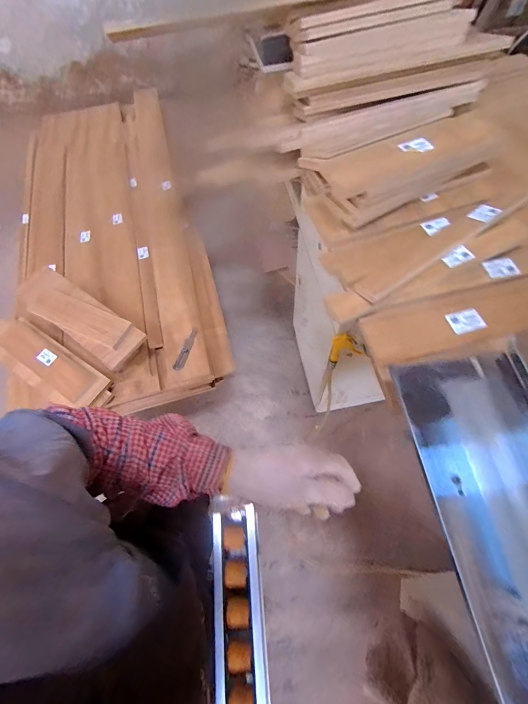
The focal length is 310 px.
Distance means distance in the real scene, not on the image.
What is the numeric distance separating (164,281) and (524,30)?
232.6cm

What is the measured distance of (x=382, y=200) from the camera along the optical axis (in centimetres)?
63.3

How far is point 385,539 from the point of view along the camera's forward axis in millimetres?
1059

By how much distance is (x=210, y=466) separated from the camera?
1.173 feet

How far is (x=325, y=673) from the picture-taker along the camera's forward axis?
3.071 feet

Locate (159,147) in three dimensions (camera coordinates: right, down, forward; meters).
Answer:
(-0.508, -0.994, 1.513)

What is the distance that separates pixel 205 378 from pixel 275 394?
17.33 inches

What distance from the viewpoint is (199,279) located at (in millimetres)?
1179

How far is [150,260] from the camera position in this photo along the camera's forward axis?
3.982ft

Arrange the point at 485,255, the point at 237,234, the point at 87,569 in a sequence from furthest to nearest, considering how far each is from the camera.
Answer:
the point at 237,234, the point at 485,255, the point at 87,569

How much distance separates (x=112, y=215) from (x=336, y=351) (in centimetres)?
112.8

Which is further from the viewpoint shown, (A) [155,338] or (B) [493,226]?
(A) [155,338]

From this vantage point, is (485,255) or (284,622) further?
(284,622)

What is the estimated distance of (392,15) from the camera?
71.4 centimetres

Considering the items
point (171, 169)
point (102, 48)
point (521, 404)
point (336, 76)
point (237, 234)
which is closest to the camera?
point (521, 404)

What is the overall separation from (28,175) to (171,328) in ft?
3.882

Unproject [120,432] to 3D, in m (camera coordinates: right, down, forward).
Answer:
(-0.161, 0.091, 0.350)

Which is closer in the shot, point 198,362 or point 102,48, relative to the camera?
point 198,362

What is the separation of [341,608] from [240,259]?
5.257 feet

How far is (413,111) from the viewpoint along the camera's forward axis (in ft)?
2.425

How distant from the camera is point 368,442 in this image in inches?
49.63

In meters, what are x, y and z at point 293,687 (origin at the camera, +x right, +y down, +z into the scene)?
(0.086, 0.992, 0.921)

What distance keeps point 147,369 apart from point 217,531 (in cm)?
71.6
